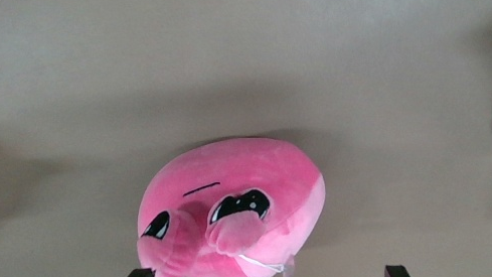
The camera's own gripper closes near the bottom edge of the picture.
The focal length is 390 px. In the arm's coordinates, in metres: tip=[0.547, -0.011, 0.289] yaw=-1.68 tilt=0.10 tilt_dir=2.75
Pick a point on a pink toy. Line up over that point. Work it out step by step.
Pink toy: at (229, 211)
Spot straight below the gripper: (291, 128)
Gap right in the picture: about -0.041 m
Gap up in the picture: about -0.025 m
Picture right, in the arm's axes = (cos(yaw), sin(yaw)) = (cos(-1.68), sin(-1.68)) = (-0.109, -0.994)
Picture up, in the arm's axes = (-sin(yaw), cos(yaw)) = (0.994, -0.109)
Move = gap right * picture right + gap up * picture up = -0.041 * (-0.109, -0.994) + (-0.025) * (0.994, -0.109) = (-0.020, 0.043) m
New position = tip + move = (0.547, -0.011) + (-0.020, 0.043) = (0.527, 0.032) m
Distance to move = sqrt((-0.020)^2 + 0.043^2) = 0.047 m
Lined up before moving (within 0.02 m)? 0.047 >= 0.02, so no
